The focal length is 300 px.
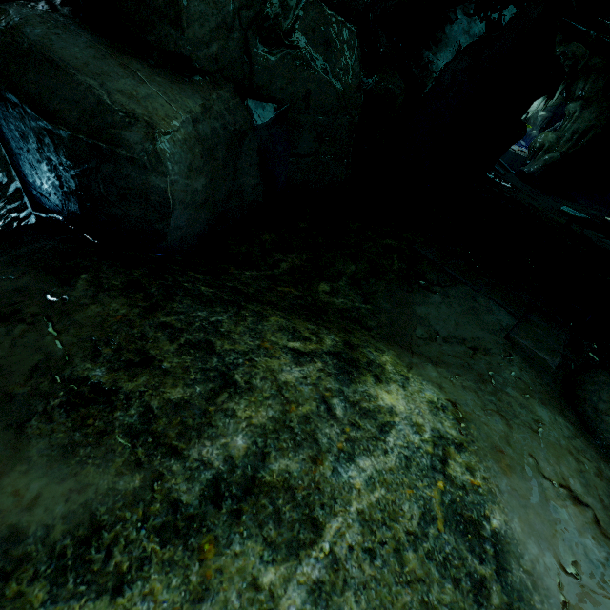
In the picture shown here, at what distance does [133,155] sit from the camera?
2570 millimetres

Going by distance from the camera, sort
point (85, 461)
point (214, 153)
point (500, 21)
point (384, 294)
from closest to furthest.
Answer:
point (85, 461) → point (214, 153) → point (384, 294) → point (500, 21)

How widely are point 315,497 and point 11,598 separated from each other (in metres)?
1.32

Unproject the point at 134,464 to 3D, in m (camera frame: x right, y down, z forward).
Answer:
(-0.91, 0.85, 1.63)

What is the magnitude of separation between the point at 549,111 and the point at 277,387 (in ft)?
156

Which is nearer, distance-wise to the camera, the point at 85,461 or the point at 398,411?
the point at 85,461

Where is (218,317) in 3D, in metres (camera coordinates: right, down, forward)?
(-0.75, 0.11, 2.64)

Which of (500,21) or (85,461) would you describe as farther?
(500,21)

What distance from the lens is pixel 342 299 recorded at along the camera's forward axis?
12.4 feet

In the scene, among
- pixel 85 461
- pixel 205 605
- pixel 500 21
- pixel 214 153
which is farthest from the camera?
pixel 500 21

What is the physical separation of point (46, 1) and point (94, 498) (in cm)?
452

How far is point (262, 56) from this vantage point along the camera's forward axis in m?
3.65

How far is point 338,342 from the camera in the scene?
283 centimetres

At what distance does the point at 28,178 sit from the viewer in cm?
350

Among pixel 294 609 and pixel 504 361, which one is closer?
pixel 294 609

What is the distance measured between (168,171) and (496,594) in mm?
3658

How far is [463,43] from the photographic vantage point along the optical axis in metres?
6.34

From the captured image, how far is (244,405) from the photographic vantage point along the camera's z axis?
6.61ft

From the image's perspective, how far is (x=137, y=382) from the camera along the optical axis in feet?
6.48

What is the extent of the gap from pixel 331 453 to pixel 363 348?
1.16 metres

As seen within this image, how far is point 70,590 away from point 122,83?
3.40m

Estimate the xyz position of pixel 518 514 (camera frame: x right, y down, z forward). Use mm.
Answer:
(1364, 1340, 1953)

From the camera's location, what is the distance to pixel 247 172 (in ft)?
13.5
